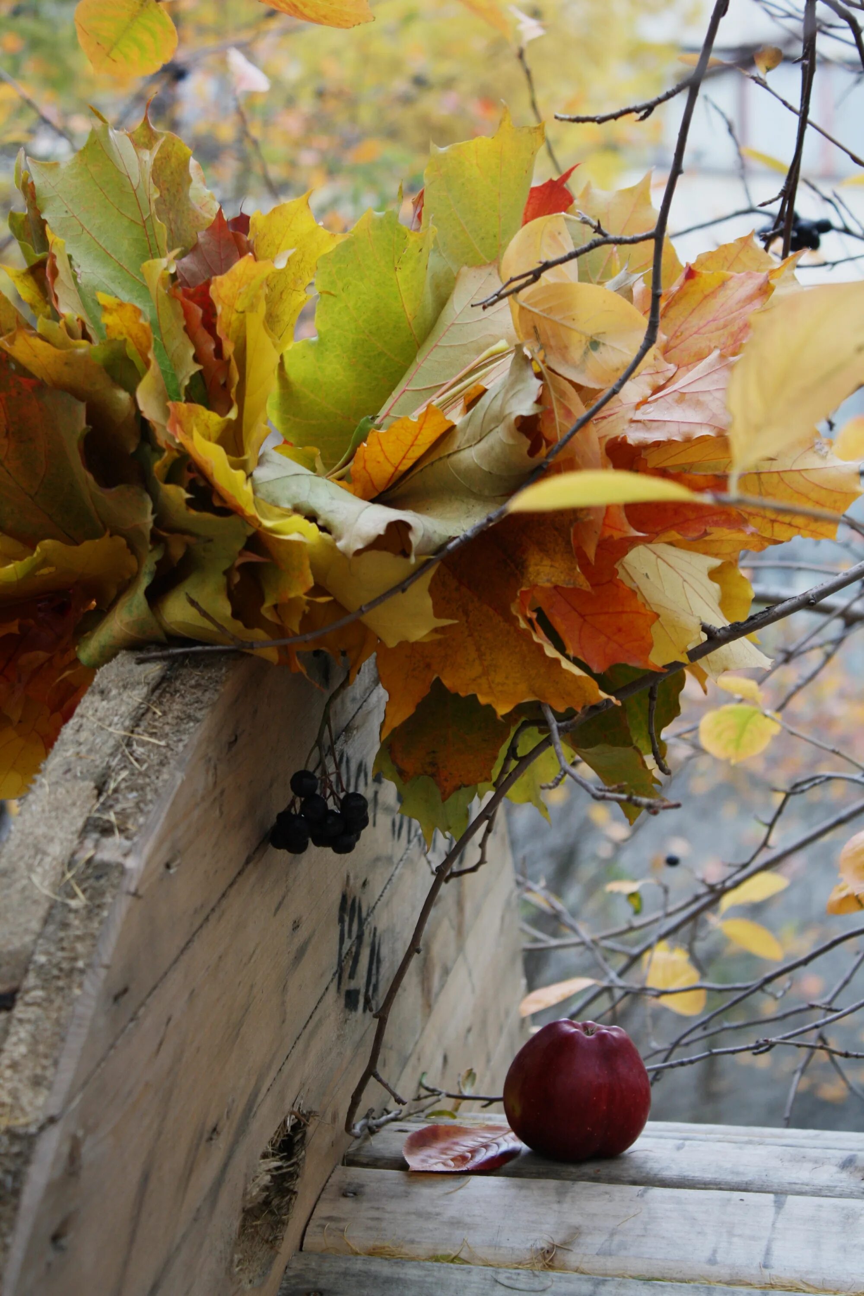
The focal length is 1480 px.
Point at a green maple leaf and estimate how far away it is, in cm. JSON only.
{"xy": [359, 333], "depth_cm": 72.5}
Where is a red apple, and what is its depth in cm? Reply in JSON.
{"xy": [578, 1091], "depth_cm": 83.1}
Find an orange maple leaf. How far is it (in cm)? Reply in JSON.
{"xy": [395, 451], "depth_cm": 67.8}
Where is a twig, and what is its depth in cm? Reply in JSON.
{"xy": [632, 108], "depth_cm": 66.3}
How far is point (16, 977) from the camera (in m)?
0.592
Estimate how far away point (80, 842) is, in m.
0.617
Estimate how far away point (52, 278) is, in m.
0.693
